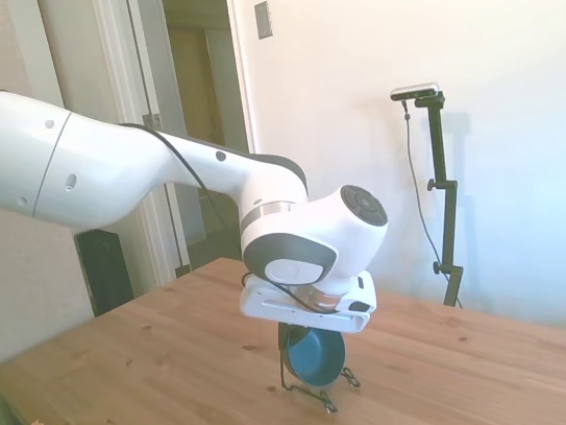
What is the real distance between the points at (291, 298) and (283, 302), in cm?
1.9
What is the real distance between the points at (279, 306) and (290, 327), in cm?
6.7
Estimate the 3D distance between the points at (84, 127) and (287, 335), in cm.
44.6
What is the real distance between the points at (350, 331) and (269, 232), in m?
0.276
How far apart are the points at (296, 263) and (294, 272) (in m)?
0.015
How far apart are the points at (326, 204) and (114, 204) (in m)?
0.230
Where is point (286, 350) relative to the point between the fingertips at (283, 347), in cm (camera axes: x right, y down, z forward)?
0.5, 0.1, -1.4
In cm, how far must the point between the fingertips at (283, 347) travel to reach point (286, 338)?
4.6
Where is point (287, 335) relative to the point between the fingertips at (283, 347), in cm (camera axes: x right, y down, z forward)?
0.7, -3.3, -4.4
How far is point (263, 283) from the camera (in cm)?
58.5
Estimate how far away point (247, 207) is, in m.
0.511
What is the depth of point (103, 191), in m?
0.380
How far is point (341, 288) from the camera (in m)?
0.542
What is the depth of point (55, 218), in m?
0.385
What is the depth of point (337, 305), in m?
0.567
